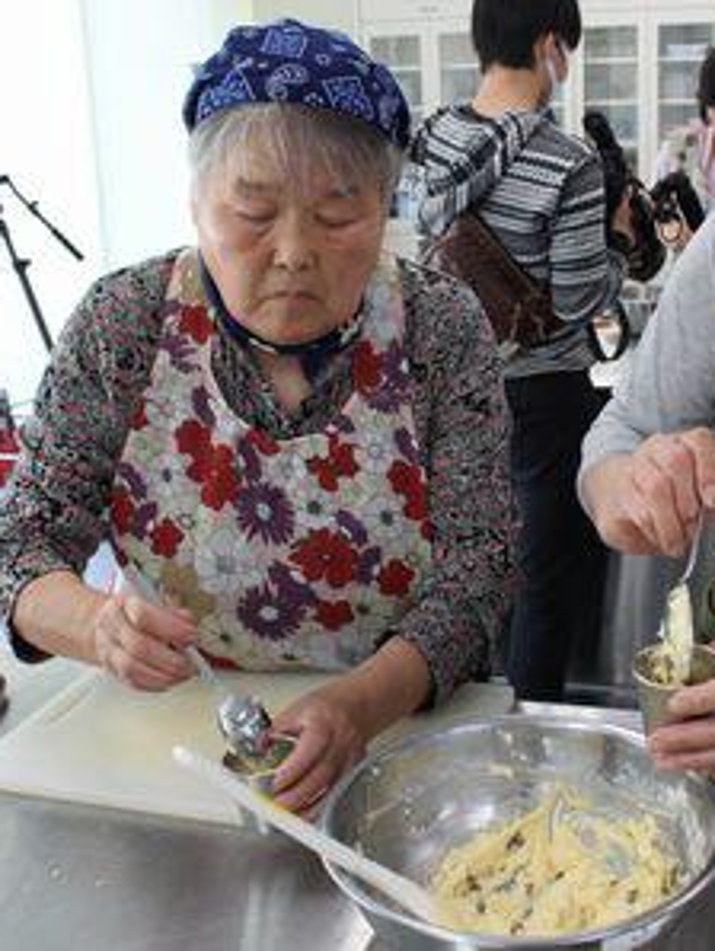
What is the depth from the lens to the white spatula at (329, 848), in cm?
95.8
